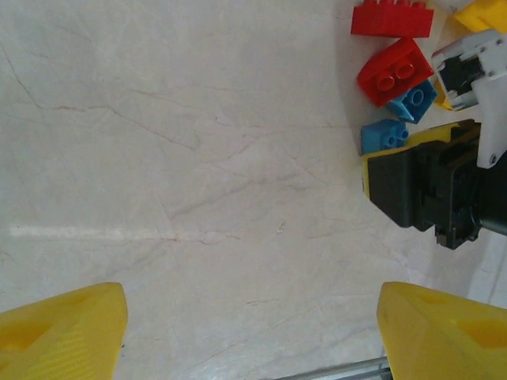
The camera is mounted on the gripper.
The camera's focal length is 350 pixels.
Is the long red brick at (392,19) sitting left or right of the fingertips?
right
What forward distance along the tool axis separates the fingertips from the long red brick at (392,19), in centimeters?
18.9
